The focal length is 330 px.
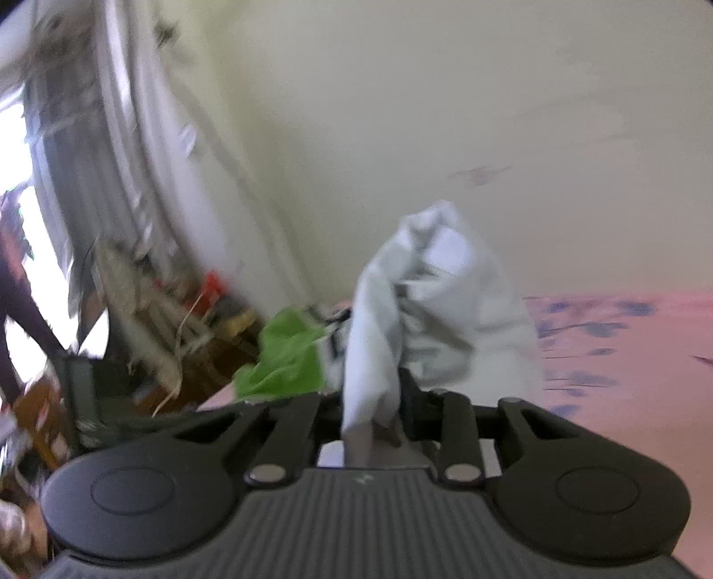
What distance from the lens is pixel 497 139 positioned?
0.374 m

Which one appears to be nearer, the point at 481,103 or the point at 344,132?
the point at 481,103

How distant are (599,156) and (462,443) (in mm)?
393

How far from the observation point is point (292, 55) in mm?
524

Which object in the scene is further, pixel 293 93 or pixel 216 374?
pixel 216 374

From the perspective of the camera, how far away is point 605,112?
0.257 meters

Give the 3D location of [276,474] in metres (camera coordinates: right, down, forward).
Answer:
(-0.017, 0.033, 0.055)

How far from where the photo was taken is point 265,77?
23.55 inches

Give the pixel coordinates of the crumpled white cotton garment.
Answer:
(428,303)

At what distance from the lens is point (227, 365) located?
808 millimetres

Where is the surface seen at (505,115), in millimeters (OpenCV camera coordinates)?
(181, -240, 350)

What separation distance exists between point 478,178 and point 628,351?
1.082ft

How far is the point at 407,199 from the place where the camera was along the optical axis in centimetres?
52.4

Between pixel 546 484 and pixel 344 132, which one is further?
pixel 344 132

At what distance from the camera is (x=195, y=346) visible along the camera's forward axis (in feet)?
2.564

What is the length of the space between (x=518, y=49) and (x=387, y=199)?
0.336 metres

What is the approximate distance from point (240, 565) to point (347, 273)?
2.273 ft

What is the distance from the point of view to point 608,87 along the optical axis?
237mm
